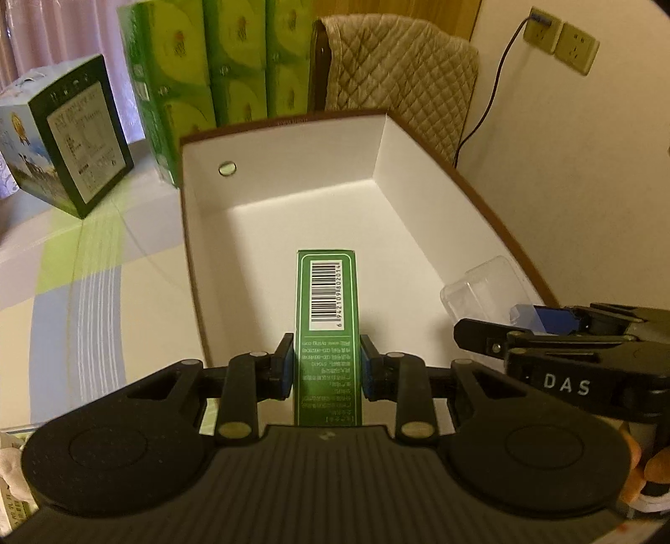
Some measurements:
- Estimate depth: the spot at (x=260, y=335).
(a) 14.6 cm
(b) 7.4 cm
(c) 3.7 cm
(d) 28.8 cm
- (d)
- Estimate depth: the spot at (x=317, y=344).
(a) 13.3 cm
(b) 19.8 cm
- (a)
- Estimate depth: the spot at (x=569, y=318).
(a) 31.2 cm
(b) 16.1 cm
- (b)
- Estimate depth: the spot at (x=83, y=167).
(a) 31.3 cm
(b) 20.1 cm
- (a)
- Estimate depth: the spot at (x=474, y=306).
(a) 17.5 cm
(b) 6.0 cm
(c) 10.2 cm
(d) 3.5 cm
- (a)
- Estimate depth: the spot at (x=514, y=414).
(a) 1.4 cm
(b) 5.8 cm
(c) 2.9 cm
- (b)
